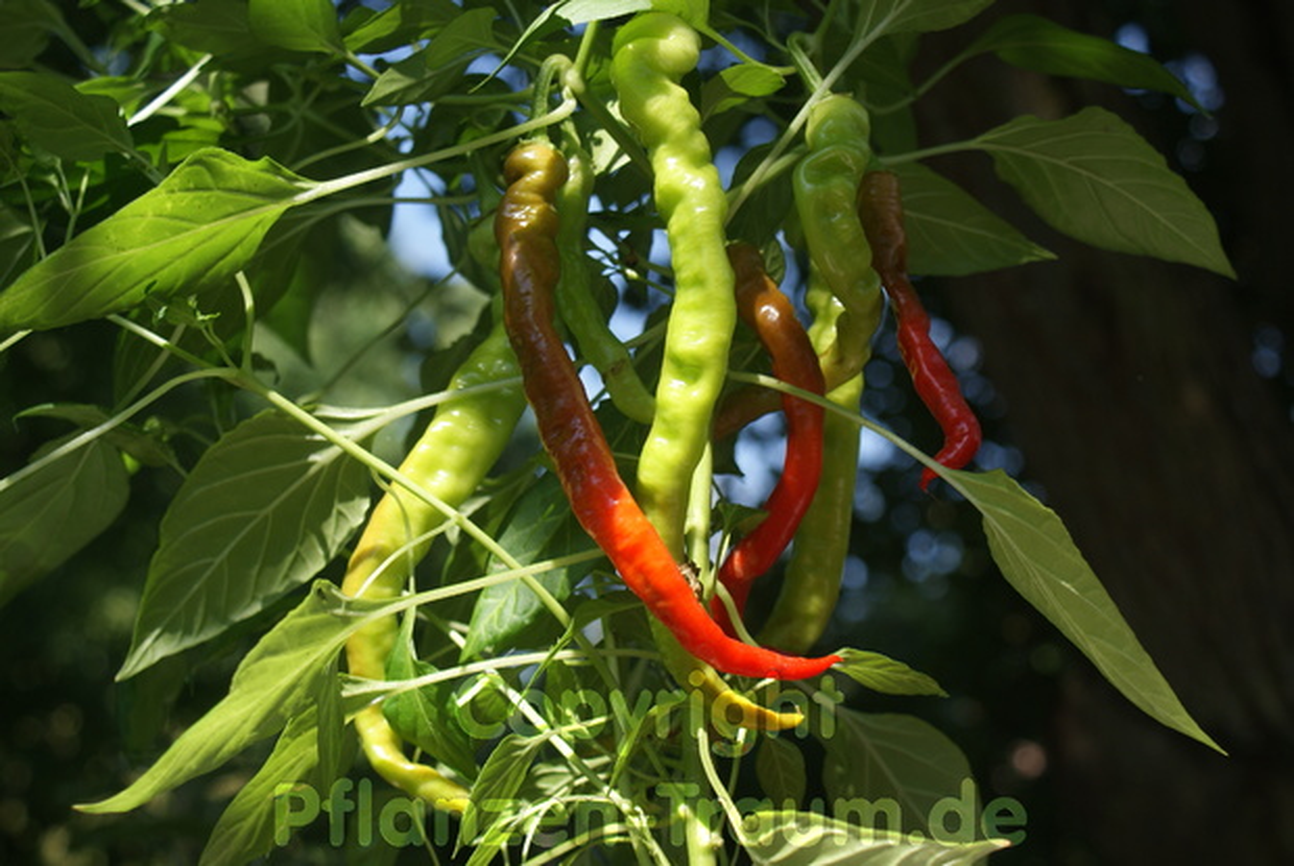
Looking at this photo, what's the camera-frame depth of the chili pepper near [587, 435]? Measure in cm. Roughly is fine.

Maybe 56 cm.

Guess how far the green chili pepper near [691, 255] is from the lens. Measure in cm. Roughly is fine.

That's 56 cm.

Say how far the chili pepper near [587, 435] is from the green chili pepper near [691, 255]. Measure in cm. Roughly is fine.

6 cm

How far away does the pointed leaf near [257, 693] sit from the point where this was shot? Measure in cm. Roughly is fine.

The depth is 54 cm.

